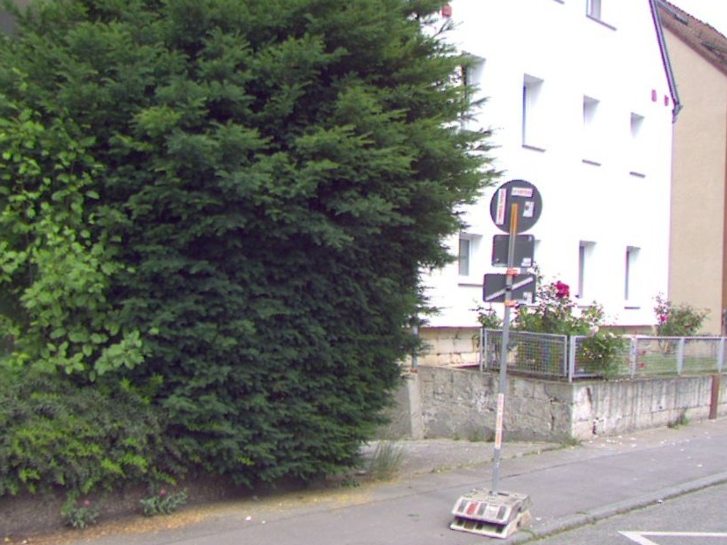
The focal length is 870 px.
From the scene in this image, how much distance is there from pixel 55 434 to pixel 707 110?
2453 cm

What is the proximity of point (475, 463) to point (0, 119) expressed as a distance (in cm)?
618

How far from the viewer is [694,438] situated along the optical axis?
13049 mm

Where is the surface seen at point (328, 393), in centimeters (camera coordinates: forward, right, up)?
(743, -30, -98)

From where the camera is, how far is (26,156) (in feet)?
21.5

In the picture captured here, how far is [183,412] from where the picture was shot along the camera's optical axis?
6.49 m

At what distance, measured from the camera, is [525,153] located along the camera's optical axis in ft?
54.0

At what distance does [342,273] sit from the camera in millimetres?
7291

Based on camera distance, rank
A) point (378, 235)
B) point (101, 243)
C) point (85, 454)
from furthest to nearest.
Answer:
1. point (378, 235)
2. point (101, 243)
3. point (85, 454)

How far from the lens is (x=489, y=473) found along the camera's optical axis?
9308 millimetres

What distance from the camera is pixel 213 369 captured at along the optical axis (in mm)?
6506

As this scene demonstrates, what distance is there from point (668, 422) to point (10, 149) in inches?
453

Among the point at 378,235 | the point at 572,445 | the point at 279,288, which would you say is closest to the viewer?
the point at 279,288

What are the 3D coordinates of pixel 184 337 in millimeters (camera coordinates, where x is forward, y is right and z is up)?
(6498, -1357, -474)

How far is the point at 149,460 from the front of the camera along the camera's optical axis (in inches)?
252

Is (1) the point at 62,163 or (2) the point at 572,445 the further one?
(2) the point at 572,445

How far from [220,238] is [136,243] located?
0.63 metres

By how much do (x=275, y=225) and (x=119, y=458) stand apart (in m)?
2.02

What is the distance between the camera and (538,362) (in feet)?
43.2

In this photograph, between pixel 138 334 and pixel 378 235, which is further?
pixel 378 235

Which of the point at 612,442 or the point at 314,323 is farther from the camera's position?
the point at 612,442

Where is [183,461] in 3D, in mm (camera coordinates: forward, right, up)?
(6710, -1411, -1431)

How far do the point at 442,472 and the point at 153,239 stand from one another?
13.9 feet
